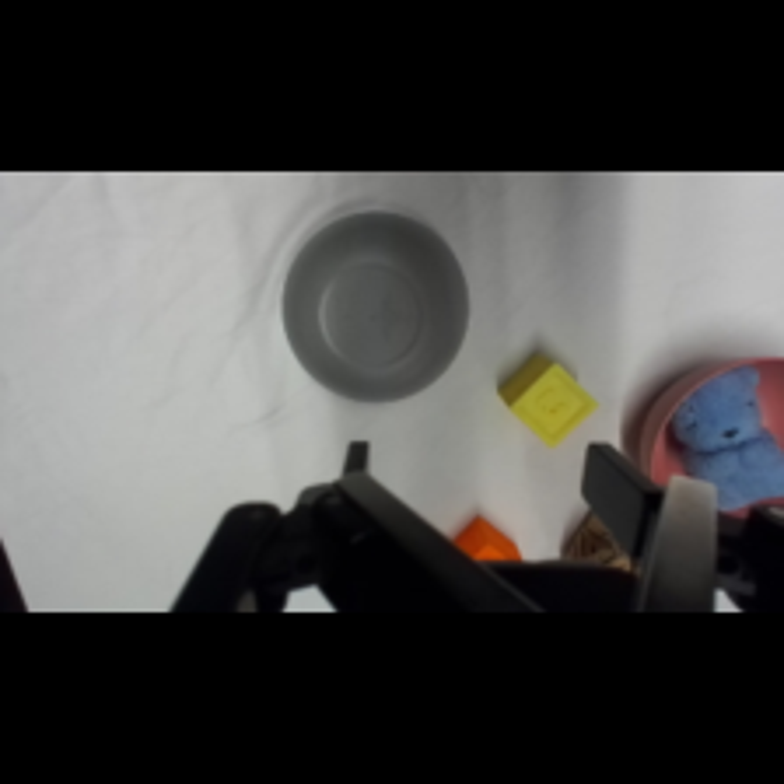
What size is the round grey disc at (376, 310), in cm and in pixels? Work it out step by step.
True size ≈ 16.2 cm
Edges: (376, 215), (376, 400)
Size in pixels = 400 − 215 = 185 px
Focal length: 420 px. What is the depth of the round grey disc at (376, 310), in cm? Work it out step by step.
Distance from the camera = focal length × true size / size in pixels = 420 × 16.2 / 185 = 36.8 cm
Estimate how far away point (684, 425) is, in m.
0.377
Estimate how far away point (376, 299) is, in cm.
34.3
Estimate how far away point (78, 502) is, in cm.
45.5
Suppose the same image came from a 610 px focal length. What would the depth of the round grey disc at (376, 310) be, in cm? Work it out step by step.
Distance from the camera = focal length × true size / size in pixels = 610 × 16.2 / 185 = 53.4 cm
